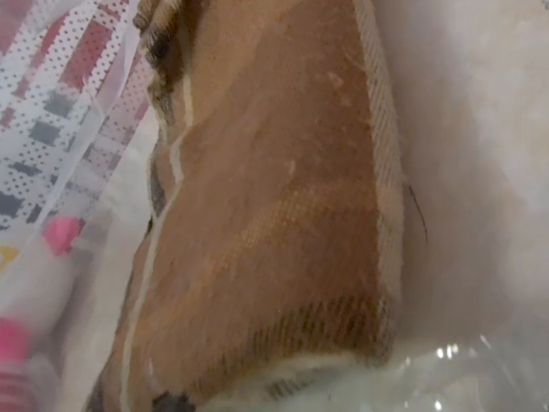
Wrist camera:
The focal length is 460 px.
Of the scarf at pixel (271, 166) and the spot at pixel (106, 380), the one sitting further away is the spot at pixel (106, 380).
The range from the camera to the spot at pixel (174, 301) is 162 mm.
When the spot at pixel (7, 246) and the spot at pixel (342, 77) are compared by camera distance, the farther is the spot at pixel (7, 246).
